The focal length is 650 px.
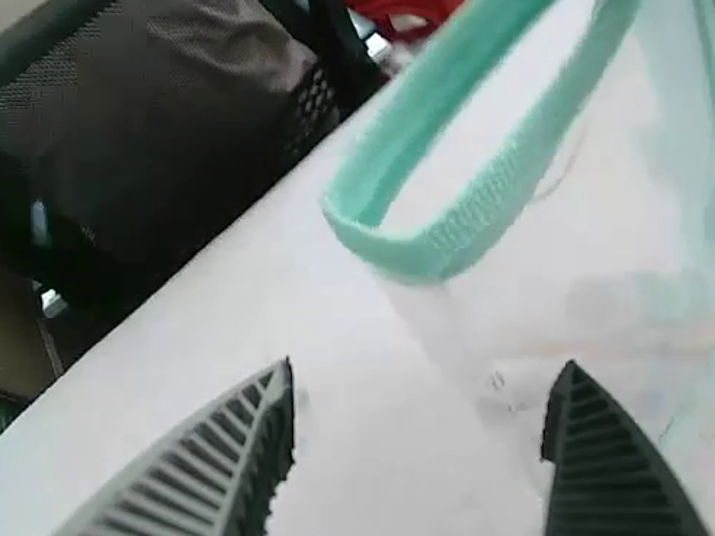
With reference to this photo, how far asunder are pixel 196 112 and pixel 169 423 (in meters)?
0.34

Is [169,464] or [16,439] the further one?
[16,439]

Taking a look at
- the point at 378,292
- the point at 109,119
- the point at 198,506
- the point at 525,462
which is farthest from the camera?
the point at 109,119

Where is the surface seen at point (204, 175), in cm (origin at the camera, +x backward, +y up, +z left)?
(-71.0, 10.2, 16.8)

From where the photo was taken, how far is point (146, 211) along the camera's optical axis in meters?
0.70

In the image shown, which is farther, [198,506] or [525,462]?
[525,462]

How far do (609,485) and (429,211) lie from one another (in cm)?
34.5

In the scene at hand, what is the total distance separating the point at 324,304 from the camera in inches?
16.60

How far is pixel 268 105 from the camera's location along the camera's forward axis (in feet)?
2.27

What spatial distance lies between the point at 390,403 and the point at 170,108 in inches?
16.04

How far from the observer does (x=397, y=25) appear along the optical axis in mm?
1477

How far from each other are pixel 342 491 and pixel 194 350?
16.6cm

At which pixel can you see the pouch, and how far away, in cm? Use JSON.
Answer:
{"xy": [595, 206], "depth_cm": 37.2}

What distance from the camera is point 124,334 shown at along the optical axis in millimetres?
500

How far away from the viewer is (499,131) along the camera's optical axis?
1.462 ft

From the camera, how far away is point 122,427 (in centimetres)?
44.3

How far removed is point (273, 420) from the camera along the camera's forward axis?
0.11 meters

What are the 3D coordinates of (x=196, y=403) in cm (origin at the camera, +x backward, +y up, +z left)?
(-42.2, -8.7, 10.3)
